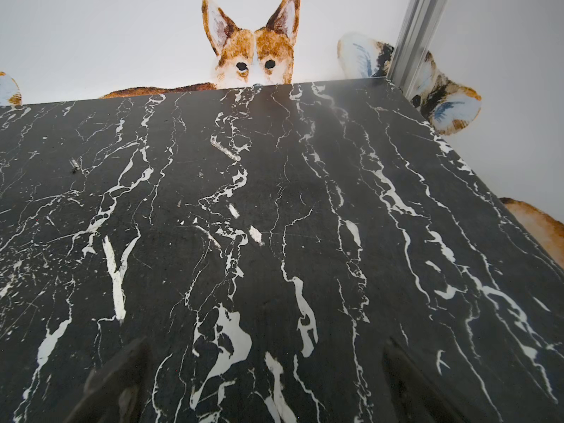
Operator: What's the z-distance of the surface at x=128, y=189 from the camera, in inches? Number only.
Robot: 9.4
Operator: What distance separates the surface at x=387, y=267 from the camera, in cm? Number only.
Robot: 19.3
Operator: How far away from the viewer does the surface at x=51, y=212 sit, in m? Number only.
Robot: 0.217
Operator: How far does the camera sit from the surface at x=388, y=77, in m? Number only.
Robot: 0.435
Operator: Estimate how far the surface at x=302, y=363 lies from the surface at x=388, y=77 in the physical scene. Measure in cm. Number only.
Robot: 45.6
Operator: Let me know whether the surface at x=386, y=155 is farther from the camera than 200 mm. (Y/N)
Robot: Y.
